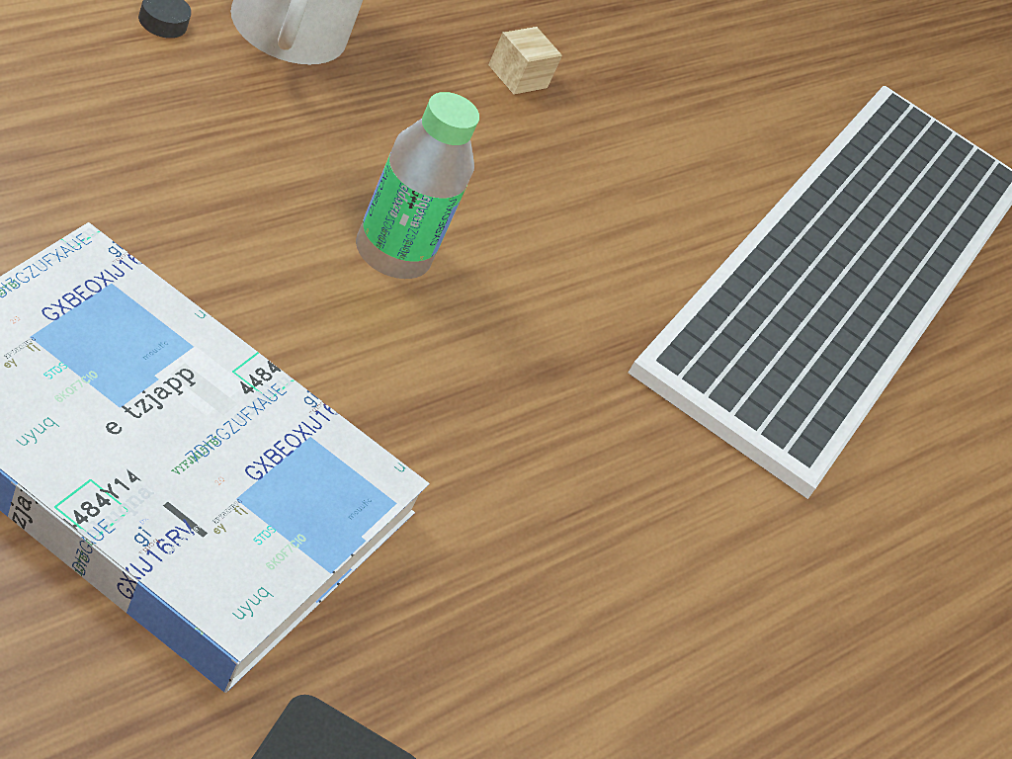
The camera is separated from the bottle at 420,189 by 1.08 meters.
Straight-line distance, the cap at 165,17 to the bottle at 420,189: 0.24 meters.
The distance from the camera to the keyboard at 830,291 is 1.25 meters.
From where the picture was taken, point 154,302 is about 1.01 meters away.
